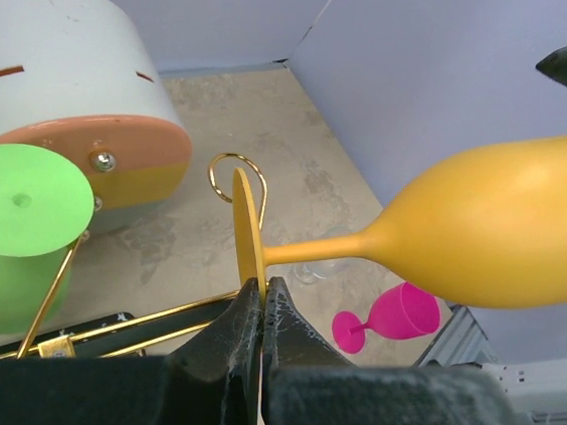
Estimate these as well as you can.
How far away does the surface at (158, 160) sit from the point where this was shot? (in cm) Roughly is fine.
About 42 cm

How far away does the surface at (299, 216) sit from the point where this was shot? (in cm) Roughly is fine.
About 76 cm

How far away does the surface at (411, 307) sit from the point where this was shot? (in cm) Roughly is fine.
About 61 cm

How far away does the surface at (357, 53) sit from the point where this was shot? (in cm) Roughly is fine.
About 88 cm

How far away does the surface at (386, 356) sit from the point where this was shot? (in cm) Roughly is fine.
About 71 cm

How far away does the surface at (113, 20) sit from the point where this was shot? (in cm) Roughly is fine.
About 40 cm

